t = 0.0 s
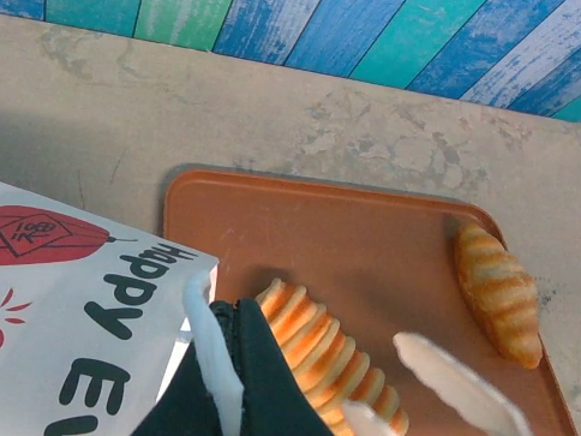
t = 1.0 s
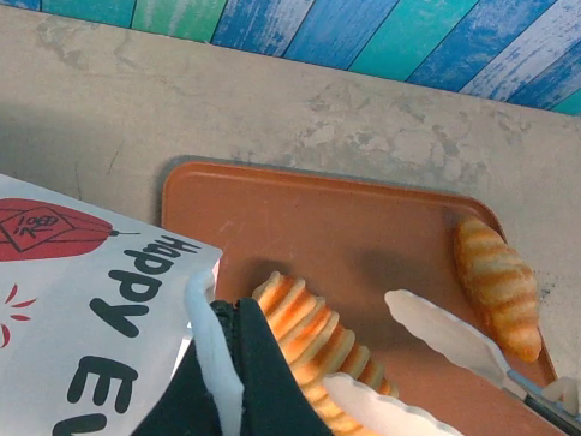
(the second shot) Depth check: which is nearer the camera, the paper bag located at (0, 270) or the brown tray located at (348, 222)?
The paper bag
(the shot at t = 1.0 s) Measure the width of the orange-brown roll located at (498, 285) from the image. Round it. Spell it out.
Six centimetres
